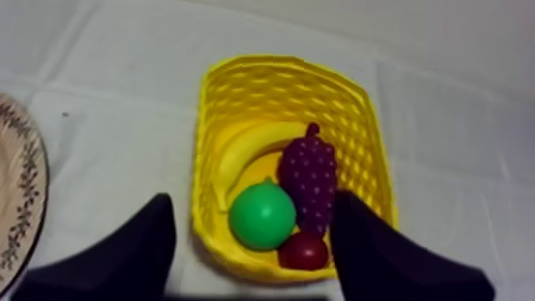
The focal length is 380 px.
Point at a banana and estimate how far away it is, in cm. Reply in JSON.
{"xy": [242, 151], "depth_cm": 38.4}
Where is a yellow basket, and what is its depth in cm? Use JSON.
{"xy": [267, 69], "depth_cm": 38.3}
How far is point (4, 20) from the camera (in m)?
0.44
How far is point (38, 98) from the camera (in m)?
0.39
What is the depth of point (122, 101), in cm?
42.0
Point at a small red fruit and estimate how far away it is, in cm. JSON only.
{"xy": [302, 250], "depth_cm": 31.3}
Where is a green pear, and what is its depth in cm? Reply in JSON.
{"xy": [262, 214], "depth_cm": 32.3}
